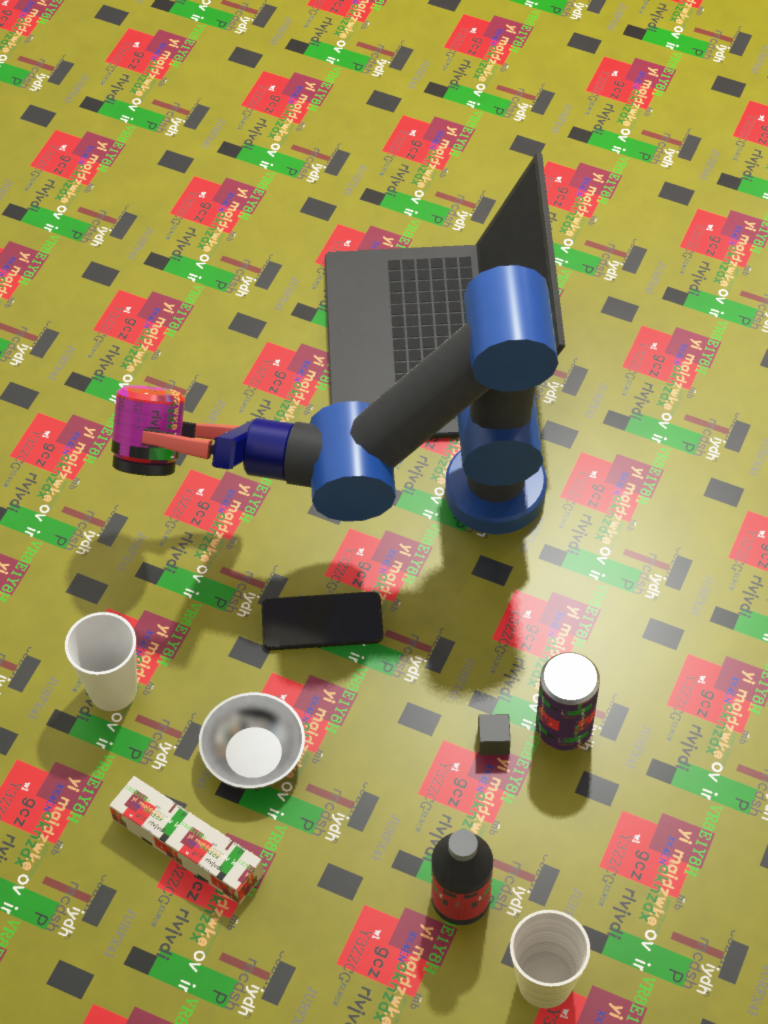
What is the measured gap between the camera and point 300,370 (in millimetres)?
2643

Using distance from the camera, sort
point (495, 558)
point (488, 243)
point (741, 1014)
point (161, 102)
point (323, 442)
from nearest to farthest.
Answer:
point (741, 1014)
point (323, 442)
point (495, 558)
point (488, 243)
point (161, 102)

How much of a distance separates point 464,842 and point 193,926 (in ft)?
1.09

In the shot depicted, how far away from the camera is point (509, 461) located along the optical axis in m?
2.38

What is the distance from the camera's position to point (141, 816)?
2262 millimetres

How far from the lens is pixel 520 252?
8.486 ft

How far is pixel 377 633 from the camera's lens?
2.42 meters

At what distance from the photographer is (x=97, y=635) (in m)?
2.35

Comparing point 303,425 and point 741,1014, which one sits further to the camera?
point 303,425

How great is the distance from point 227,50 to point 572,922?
144.2 cm

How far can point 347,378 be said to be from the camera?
2.62m

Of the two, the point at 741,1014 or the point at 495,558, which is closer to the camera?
the point at 741,1014

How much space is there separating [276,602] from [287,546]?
0.279 feet

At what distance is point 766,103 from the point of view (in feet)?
9.46

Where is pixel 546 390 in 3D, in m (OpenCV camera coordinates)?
(0.209, -0.156, 2.619)

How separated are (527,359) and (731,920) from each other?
65.1 centimetres

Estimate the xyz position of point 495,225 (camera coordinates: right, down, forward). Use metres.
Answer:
(0.147, -0.377, 2.682)
